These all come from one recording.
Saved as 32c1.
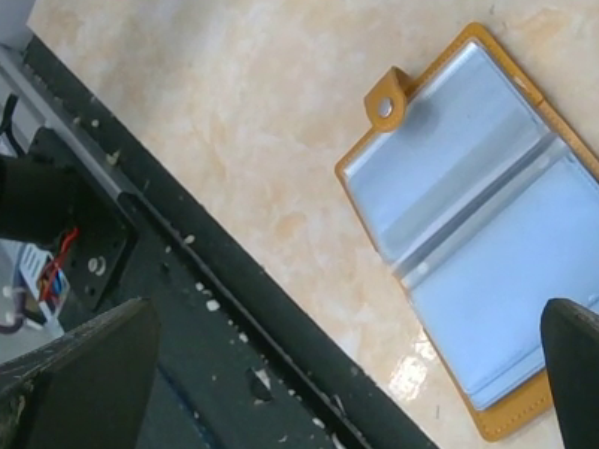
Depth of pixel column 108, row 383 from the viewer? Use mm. 121 mm.
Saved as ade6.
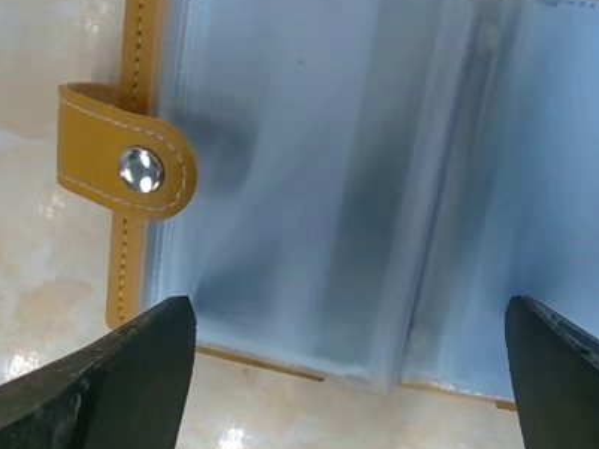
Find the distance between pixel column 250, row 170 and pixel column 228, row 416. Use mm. 69 mm.
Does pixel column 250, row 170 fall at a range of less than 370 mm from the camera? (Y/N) Y.
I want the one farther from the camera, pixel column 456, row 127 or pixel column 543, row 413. Pixel column 456, row 127.
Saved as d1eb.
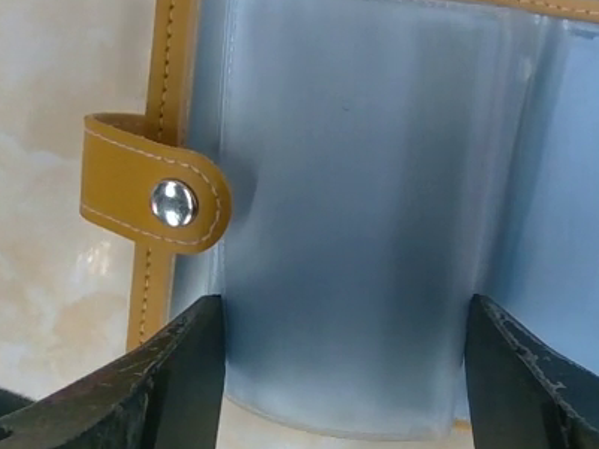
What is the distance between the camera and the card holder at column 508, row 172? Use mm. 137 mm.
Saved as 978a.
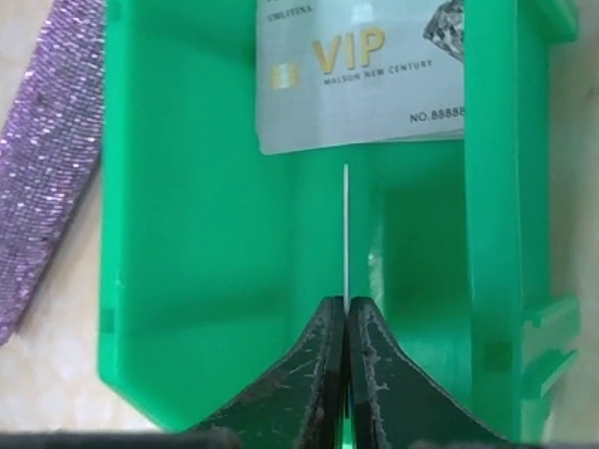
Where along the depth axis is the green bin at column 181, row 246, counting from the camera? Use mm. 202 mm.
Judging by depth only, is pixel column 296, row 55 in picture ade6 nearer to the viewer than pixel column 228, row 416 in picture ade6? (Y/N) Y.
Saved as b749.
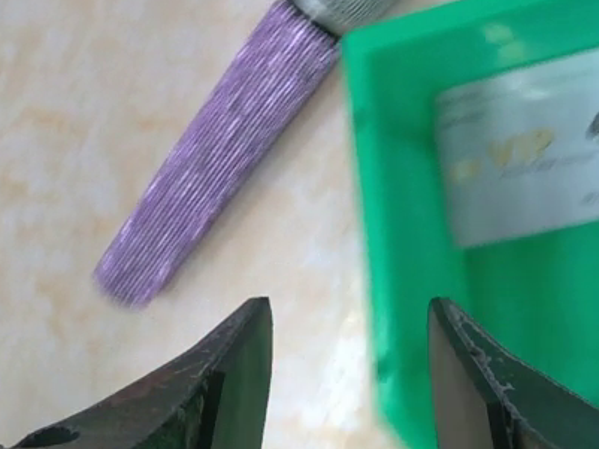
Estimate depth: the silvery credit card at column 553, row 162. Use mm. 248 mm.
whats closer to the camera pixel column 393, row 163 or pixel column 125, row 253 Pixel column 393, row 163.
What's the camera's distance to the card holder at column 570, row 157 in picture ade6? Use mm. 140 mm.
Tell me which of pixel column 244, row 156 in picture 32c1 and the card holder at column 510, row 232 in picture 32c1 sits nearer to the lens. The card holder at column 510, row 232 in picture 32c1.
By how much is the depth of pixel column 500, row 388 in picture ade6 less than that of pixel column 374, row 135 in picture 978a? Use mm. 45 mm.
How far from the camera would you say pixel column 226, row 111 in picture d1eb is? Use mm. 143 mm.
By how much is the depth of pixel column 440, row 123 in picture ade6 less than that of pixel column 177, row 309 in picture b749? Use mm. 234 mm.
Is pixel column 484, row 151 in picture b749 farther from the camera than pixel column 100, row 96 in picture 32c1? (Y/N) N.
